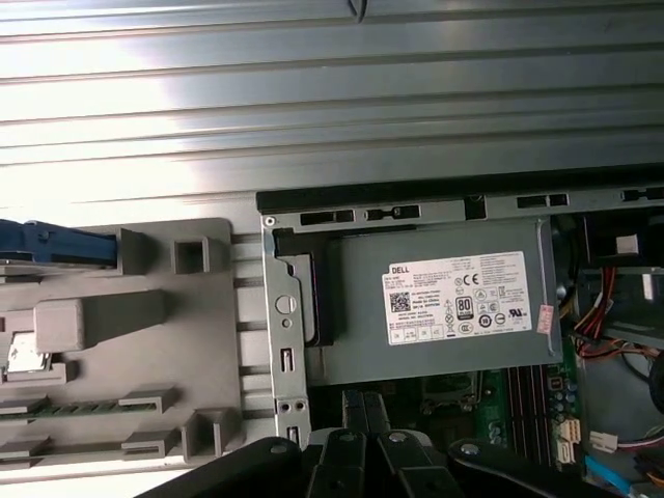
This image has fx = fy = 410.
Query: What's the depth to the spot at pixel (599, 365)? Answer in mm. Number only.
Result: 374
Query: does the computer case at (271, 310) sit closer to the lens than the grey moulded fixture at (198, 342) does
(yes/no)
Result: yes
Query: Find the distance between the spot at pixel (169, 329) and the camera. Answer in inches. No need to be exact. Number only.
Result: 14
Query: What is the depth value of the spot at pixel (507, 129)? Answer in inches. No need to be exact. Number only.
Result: 15
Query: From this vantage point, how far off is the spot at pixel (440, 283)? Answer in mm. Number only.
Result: 219
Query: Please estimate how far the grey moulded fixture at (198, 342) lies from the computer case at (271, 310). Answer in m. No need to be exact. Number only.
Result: 0.19
